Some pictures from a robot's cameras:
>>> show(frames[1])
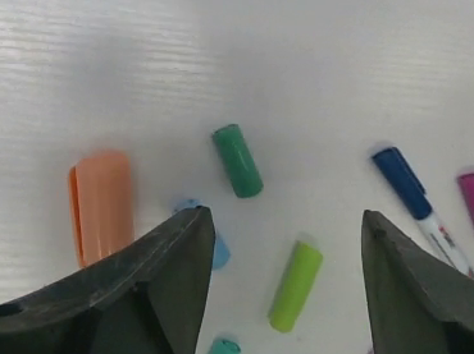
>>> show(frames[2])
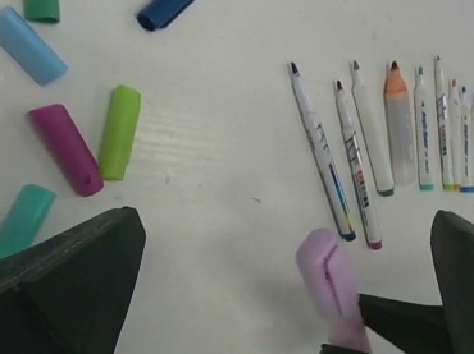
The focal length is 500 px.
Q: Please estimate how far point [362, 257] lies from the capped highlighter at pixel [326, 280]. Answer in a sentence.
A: The capped highlighter at pixel [326, 280] lies at a distance from point [362, 257] of about 16.8cm.
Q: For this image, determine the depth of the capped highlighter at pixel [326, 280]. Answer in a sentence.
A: The capped highlighter at pixel [326, 280] sits 22.0cm from the camera.
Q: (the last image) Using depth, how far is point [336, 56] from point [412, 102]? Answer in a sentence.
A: Measured point to point, point [336, 56] and point [412, 102] are 11.6cm apart.
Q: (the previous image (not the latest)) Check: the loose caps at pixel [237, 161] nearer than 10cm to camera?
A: no
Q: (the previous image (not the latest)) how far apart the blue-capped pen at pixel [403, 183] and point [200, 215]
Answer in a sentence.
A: The segment joining the blue-capped pen at pixel [403, 183] and point [200, 215] has a length of 12.6cm.
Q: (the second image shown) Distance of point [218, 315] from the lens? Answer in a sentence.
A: From where the picture was taken, point [218, 315] is about 28.1cm away.
